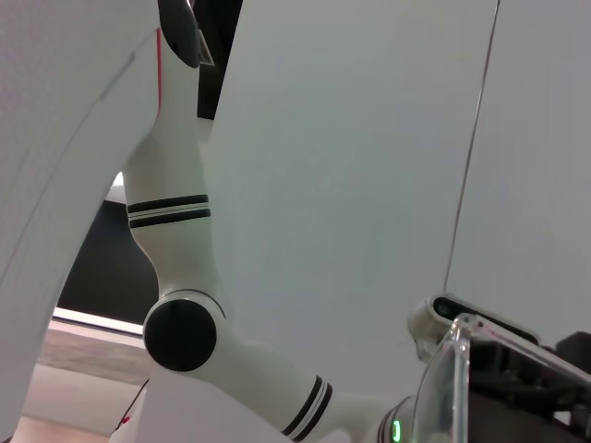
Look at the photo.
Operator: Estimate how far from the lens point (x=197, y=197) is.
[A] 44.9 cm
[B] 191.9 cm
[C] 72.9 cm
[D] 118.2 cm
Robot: A
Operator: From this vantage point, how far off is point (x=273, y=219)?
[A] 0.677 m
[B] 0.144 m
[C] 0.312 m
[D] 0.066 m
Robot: A
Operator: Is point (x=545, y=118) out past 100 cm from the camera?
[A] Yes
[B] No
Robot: B
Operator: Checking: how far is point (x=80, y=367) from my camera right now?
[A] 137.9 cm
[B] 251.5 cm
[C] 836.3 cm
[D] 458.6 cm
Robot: B
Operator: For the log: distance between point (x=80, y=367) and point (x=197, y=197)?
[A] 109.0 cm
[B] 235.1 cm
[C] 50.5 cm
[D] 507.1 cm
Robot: B
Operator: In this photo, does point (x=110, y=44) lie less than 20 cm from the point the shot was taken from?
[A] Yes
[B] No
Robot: B
